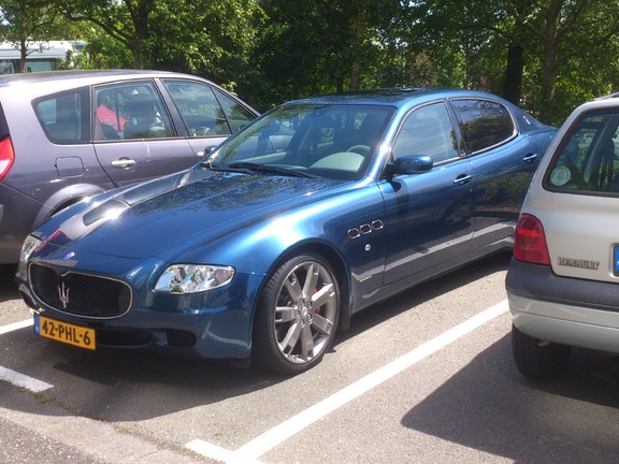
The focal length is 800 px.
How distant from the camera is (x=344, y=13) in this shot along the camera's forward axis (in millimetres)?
26236

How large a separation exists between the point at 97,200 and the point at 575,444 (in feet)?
10.9

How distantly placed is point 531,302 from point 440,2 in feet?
61.0

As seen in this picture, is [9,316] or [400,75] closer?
[9,316]

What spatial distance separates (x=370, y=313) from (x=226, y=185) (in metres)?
1.43

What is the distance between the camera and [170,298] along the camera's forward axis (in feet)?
13.6

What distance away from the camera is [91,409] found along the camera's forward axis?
418 centimetres

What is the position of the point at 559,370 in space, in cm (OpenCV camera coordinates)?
(141, 78, 451)

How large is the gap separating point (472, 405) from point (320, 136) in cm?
234

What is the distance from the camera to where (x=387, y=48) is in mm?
23391

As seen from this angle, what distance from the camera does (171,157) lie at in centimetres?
709

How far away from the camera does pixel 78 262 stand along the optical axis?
14.5 feet

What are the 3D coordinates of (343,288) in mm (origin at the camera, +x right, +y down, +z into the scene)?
(208, 347, 4923)

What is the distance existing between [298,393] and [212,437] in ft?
2.19

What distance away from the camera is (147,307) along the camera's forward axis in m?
4.18

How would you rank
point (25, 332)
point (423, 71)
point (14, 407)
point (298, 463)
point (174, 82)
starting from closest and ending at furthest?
point (298, 463) → point (14, 407) → point (25, 332) → point (174, 82) → point (423, 71)

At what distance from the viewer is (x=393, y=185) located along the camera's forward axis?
5.34 meters

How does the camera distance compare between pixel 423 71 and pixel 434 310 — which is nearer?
pixel 434 310

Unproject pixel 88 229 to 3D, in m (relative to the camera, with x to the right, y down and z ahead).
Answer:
(-1.31, -0.02, 4.76)

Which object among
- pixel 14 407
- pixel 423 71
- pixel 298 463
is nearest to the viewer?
pixel 298 463

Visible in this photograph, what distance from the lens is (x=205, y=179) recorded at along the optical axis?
553 centimetres

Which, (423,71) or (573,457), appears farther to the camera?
(423,71)

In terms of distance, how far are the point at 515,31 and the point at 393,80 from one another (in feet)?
12.5
